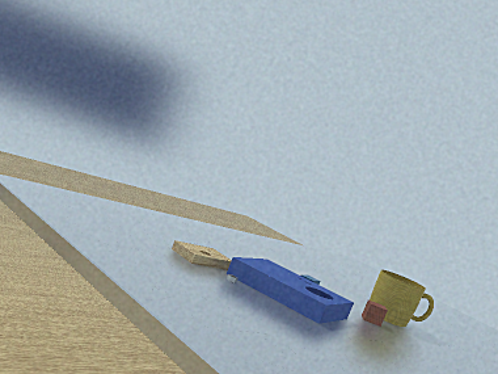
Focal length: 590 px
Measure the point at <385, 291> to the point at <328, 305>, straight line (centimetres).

25.8

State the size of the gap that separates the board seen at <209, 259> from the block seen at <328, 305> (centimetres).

1.4

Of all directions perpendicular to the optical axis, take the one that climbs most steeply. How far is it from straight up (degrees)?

4

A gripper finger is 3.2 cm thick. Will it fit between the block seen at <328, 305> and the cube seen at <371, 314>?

Yes

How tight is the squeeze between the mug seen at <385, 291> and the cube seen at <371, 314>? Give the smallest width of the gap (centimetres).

3.4

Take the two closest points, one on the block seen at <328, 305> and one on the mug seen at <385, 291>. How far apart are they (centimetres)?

14.0

